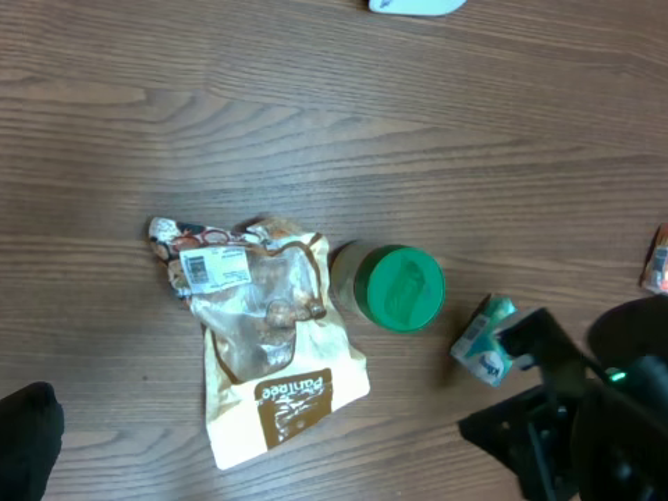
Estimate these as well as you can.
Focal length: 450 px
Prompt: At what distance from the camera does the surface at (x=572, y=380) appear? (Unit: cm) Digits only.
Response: 33.8

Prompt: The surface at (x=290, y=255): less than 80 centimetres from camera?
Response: Yes

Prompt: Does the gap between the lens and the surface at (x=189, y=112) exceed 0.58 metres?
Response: No

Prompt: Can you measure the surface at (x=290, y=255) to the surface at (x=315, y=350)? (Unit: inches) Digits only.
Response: 3.2

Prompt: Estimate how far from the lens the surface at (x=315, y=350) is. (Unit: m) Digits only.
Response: 0.379

